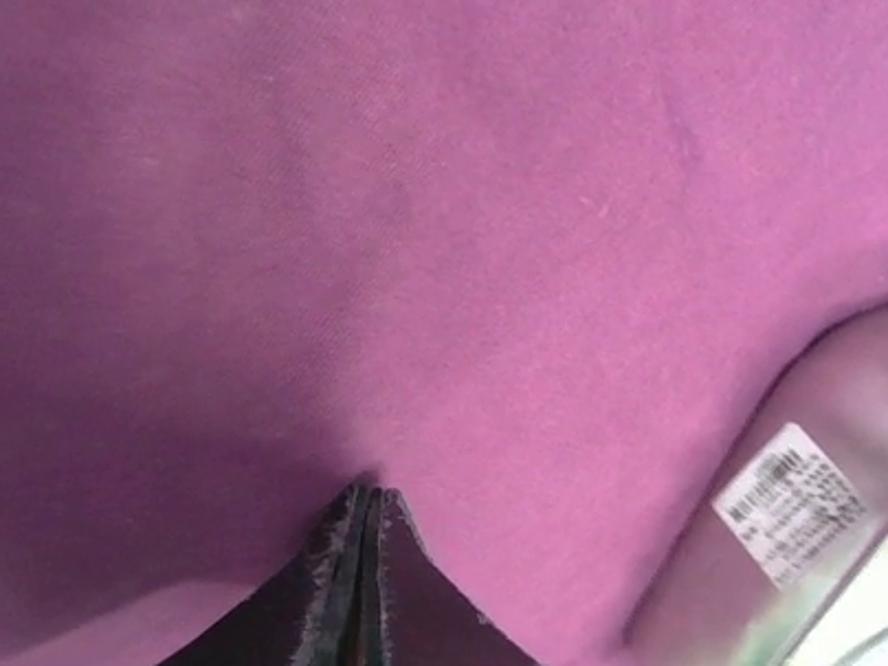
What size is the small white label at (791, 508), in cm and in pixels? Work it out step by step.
Real span ≈ 2.7 cm
Opposite edges: (752, 463), (825, 547)
Span in pixels = √((825 - 752)² + (547 - 463)²) = 111 px
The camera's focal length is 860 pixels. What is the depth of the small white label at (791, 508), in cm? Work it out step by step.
Distance = focal length · real span / span in pixels = 860 · 2.7 / 111 = 20.9 cm
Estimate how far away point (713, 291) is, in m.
0.17
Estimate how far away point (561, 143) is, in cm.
12.1
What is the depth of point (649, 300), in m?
0.16
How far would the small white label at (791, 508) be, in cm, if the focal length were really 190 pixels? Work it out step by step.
Distance = focal length · real span / span in pixels = 190 · 2.7 / 111 = 4.6 cm
